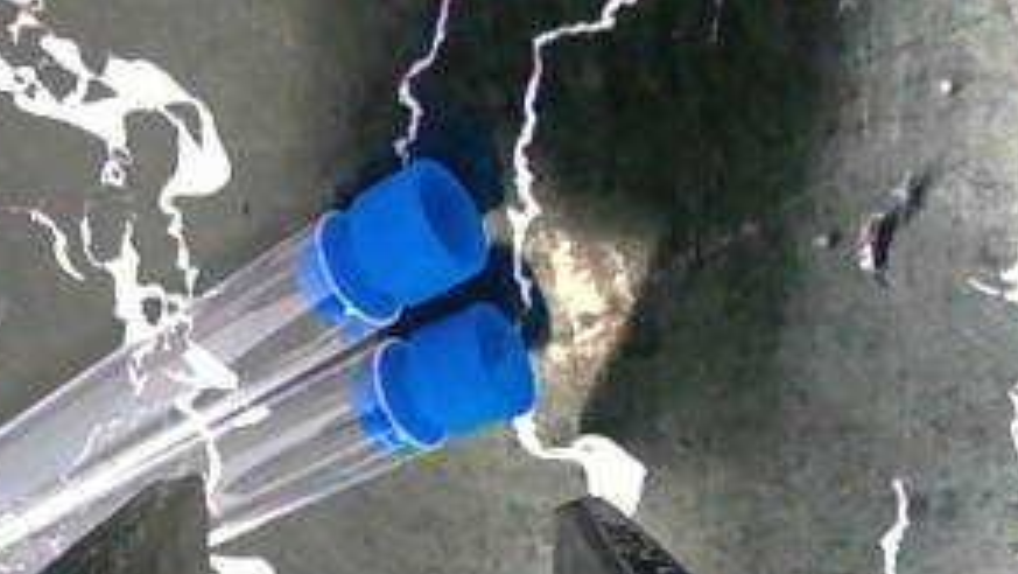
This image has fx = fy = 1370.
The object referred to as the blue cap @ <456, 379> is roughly 1.9 cm long.
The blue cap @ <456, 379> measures 1.2 cm across.
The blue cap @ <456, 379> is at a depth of 14.1 cm.
